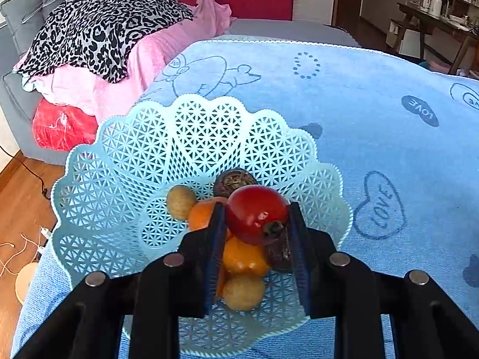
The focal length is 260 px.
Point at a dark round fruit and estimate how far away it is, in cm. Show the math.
Location: (235, 178)
Edges: (213, 190), (249, 173)
Apparent size = √((249 - 213)² + (190 - 173)²) = 40 px
Physical size ≈ 3.4 cm
Depth = focal length · physical size / apparent size = 260 · 3.4 / 40 = 22.1 cm
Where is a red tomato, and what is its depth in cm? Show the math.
Location: (253, 207)
Edges: (233, 233), (276, 191)
Apparent size = √((276 - 233)² + (233 - 191)²) = 60 px
Physical size ≈ 2.7 cm
Depth = focal length · physical size / apparent size = 260 · 2.7 / 60 = 11.7 cm
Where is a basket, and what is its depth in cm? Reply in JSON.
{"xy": [113, 226], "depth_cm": 18.3}
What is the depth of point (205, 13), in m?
1.621
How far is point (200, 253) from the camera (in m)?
0.083
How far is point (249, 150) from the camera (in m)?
0.253
